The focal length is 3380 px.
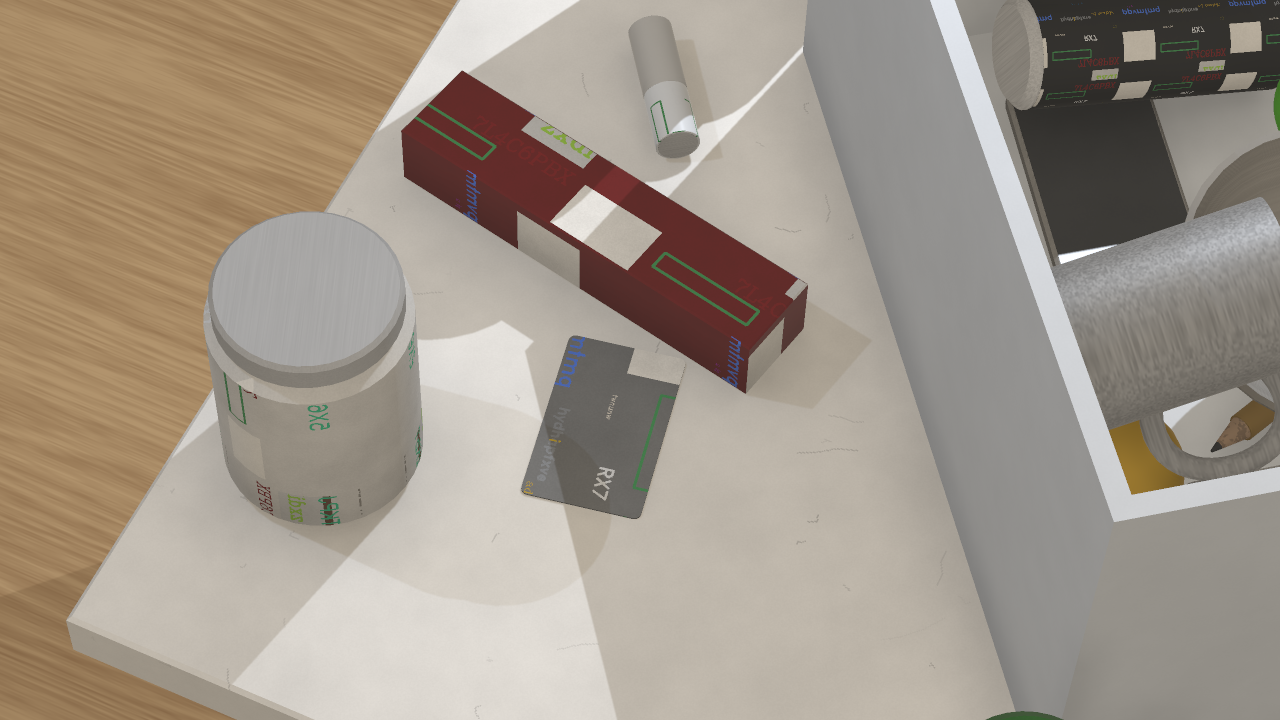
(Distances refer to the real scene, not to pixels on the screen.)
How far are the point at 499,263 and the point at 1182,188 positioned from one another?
319 mm

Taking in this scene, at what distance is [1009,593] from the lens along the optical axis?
139.4 cm

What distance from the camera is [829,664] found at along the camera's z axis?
1.43 metres

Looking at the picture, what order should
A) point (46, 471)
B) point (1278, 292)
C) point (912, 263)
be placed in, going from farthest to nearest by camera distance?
point (46, 471)
point (912, 263)
point (1278, 292)

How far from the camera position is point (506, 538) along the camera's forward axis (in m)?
1.46

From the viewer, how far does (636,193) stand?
1.52 metres

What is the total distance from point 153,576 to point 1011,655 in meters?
0.37

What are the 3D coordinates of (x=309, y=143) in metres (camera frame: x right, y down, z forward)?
(-0.228, -0.149, 2.333)

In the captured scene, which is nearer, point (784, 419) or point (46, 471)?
point (784, 419)

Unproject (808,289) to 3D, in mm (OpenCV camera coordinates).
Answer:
(77, -32, 1537)

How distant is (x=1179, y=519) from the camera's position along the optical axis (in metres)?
1.23

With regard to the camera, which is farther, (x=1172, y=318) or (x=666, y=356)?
(x=666, y=356)

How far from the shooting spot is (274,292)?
1382 mm

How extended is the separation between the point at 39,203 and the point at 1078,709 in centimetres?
115.0

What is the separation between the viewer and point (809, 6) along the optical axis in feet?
5.18

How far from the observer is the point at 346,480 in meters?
1.43

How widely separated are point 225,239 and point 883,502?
2.987 feet
